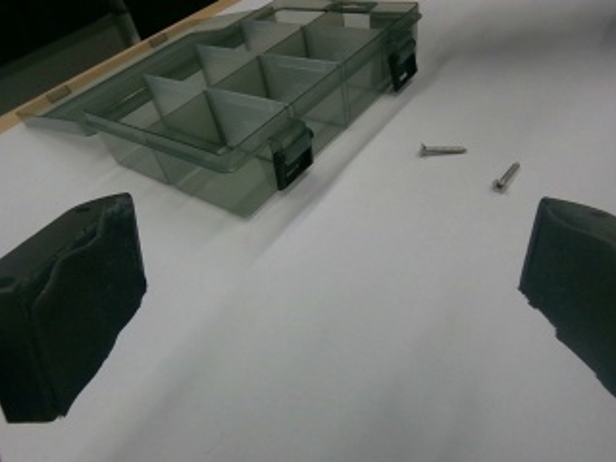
<question>Find the depth of the spot at pixel (203,376).</question>
<answer>16 centimeters</answer>
<question>Is the spot at pixel (539,193) at a shallower depth than the spot at pixel (18,76)?</question>
<answer>yep</answer>
<question>In this picture, how far from the camera is the spot at pixel (33,308)?</question>
<answer>6 centimeters</answer>
<question>closest to cam between the spot at pixel (484,54) and the spot at pixel (20,374)?</question>
<answer>the spot at pixel (20,374)</answer>
<question>Range to the spot at pixel (77,439)?</question>
<answer>15 centimeters</answer>
